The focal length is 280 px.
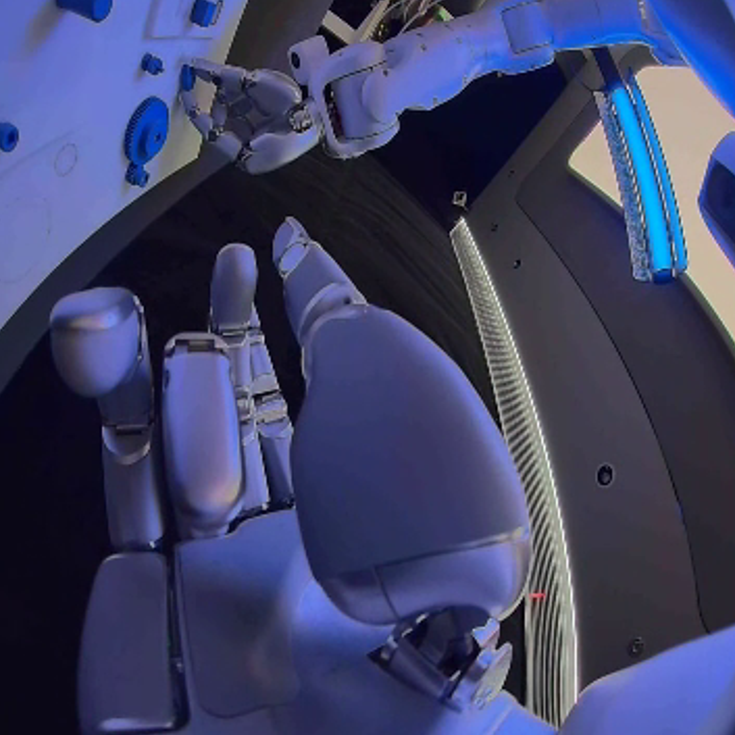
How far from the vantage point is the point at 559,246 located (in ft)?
5.688

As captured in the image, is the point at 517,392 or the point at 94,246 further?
the point at 517,392

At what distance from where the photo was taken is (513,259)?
209.3cm

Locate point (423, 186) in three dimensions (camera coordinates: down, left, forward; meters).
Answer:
(-1.415, -0.599, 2.546)

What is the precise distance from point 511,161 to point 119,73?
10.910 feet

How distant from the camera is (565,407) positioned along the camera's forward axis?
1376mm

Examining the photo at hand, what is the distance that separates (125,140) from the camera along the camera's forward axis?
0.162 meters

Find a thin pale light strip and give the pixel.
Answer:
(513, 448)

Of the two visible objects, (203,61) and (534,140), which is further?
(534,140)

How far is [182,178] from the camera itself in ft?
1.087

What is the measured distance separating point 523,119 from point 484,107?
0.493 meters

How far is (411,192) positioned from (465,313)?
1.158m

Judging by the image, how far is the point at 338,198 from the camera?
5.132 ft

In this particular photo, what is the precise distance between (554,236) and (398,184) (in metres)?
1.454

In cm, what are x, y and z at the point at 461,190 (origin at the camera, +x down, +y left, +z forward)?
(-142.4, -101.0, 261.1)

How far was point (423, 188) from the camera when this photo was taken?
2.557 meters

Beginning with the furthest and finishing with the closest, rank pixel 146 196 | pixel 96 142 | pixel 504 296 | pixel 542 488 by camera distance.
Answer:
1. pixel 504 296
2. pixel 542 488
3. pixel 146 196
4. pixel 96 142

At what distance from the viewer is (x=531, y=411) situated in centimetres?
152.6
